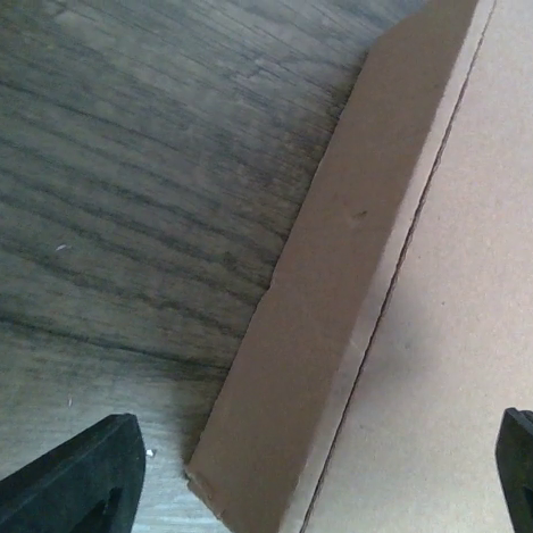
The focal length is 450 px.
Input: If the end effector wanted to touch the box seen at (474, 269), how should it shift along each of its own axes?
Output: Right 1.7 inches; up 0.8 inches; forward 1.7 inches
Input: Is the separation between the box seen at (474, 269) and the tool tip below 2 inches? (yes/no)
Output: No
